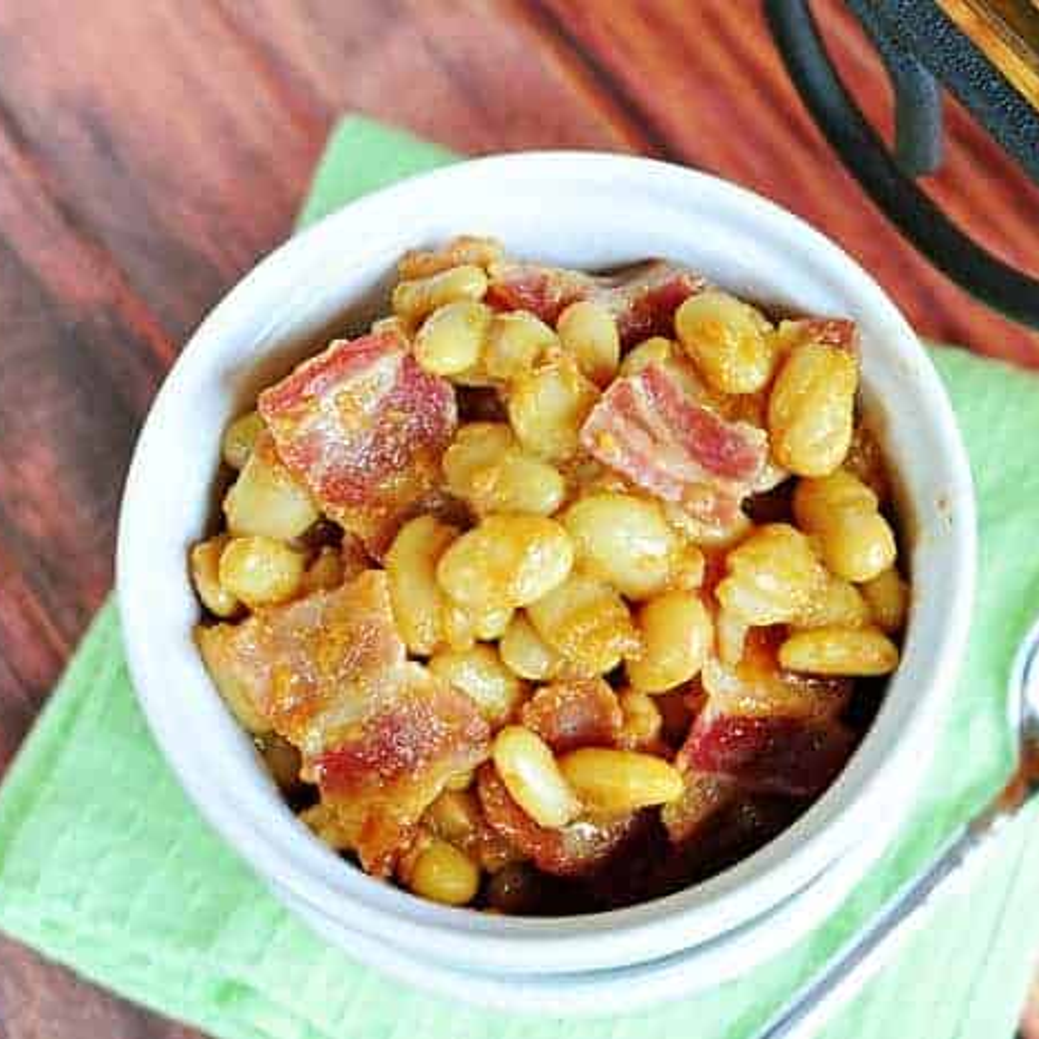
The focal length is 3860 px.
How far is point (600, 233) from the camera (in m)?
0.444
